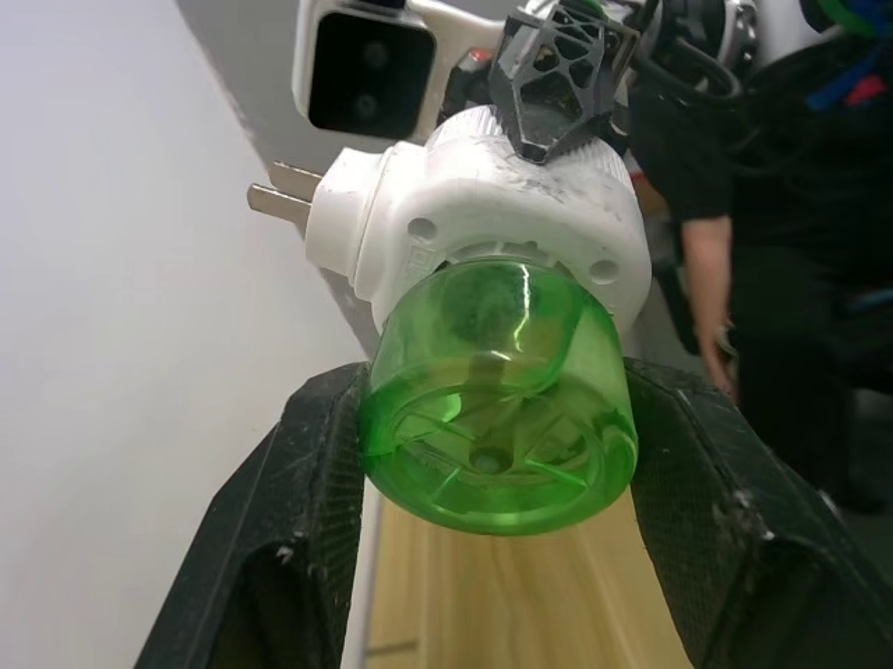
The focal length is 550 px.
1. What does the green bottle measure across in centimetres? Just the number.
4.0
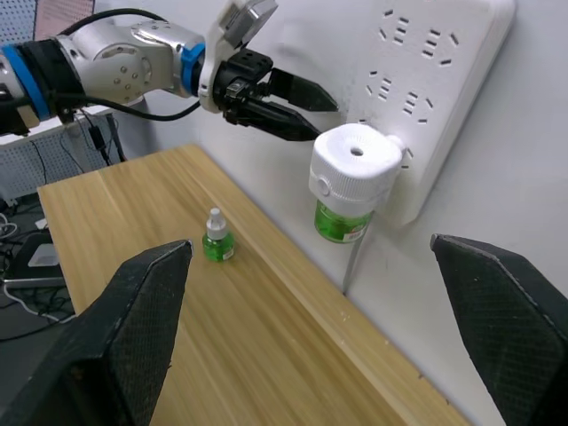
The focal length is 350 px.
2. What does the bottle seen at column 217, row 239 measure across in centimetres? Just the number.
3.7
